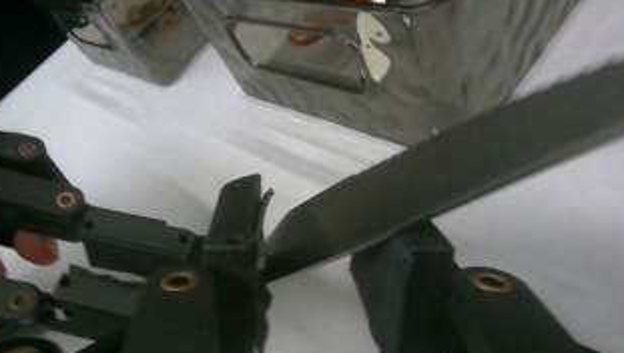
When point 145,305 and point 245,73 are compared by camera distance, the farther is point 245,73.
Looking through the camera, point 5,155 is about 0.124 m away.
The picture puts point 181,23 at a depth of 0.307 m.
From the look of it, point 57,221 is 0.111 m from the camera.
In camera coordinates, point 336,283 has a depth of 0.174 m.
Relative to the camera, point 243,345 sits at a depth of 0.080 m.
Measured point to point, point 5,155 and point 181,23 are 0.209 m apart.
A straight line from point 243,345 to point 245,73 would be 0.189 m long.
